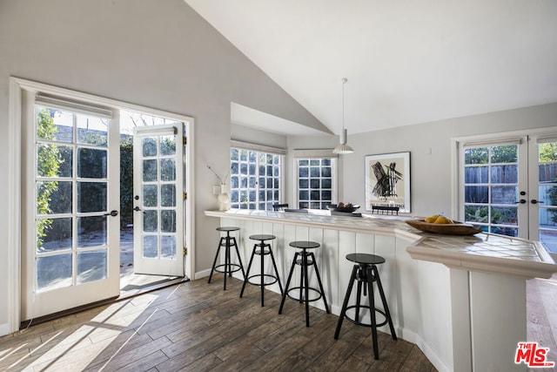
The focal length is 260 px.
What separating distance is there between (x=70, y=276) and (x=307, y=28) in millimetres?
3658

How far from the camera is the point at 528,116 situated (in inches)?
141

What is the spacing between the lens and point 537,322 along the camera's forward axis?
2227mm

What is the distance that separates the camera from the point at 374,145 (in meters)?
5.04

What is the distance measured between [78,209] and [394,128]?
15.9ft

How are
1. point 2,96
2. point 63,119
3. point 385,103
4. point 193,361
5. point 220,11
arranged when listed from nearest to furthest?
point 193,361, point 2,96, point 63,119, point 220,11, point 385,103

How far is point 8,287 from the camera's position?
2096 mm

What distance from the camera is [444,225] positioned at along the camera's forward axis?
1.66m

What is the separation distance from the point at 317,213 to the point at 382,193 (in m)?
2.01

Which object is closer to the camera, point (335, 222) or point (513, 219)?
point (335, 222)

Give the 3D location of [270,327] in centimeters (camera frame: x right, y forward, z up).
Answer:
(-7, 217, -118)

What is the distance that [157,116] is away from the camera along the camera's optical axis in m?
2.99

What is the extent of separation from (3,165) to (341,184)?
4.97 m

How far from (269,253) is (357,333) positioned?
43.7 inches

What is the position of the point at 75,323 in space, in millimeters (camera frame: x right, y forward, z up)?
(-1759, 2254, -1190)

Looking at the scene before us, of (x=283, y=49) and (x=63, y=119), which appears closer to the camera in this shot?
(x=63, y=119)

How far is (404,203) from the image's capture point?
4641 mm

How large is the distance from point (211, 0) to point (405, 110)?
3.23 metres

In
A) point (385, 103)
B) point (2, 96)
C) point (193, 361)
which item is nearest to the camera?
point (193, 361)

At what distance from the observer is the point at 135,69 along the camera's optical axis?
280 cm

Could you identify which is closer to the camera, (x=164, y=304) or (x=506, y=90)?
(x=164, y=304)

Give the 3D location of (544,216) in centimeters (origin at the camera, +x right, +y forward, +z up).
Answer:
(362, 354, -41)

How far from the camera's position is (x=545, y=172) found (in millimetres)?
3551
